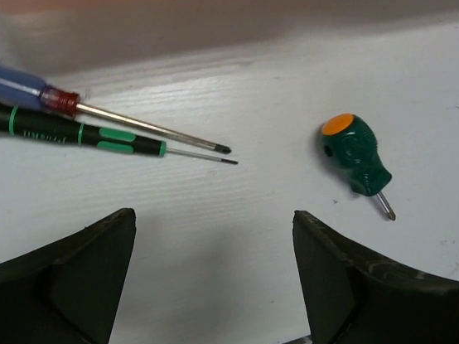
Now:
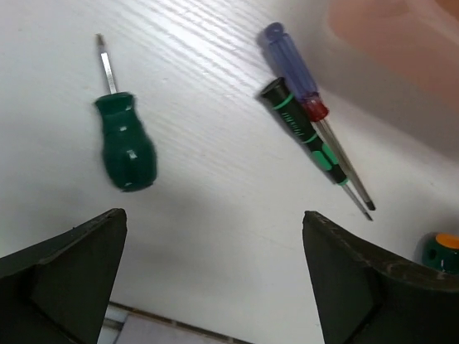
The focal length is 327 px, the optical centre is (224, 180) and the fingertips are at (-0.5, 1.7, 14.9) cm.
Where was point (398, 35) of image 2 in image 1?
out of view
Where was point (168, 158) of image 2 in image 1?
out of view
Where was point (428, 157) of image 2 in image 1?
[247, 56]
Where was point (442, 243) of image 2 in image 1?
[330, 133]
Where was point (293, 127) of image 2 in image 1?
[48, 138]
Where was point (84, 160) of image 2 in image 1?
out of view
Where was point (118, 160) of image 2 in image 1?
out of view
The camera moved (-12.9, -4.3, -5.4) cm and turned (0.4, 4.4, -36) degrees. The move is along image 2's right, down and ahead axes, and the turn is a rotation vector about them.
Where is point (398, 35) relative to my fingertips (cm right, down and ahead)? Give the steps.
Same point in image 1: out of view, so can't triangulate
Estimated depth ~ 17.7 cm
Right of the camera ~ 9.6 cm
Down from the camera ~ -8.0 cm
Offset = (right, down, depth) - fingertips = (9.6, -8.0, 17.7) - (-0.5, 1.7, 14.9) = (10.1, -9.7, 2.8) cm
Would the fingertips close on that exact spot? no
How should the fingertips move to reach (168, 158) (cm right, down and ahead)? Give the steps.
Same point in image 1: out of view, so can't triangulate
Estimated depth ~ 23.0 cm
Right of the camera = (x - centre x) * depth / focal length = (168 - 224) * 23.0 / 327 = -3.9 cm
Down from the camera = (y - centre y) * depth / focal length = (158 - 180) * 23.0 / 327 = -1.5 cm
Offset = (right, down, depth) - fingertips = (-3.9, -1.5, 23.0) - (-0.5, 1.7, 14.9) = (-3.4, -3.2, 8.1) cm
Would the fingertips close on that exact spot? no
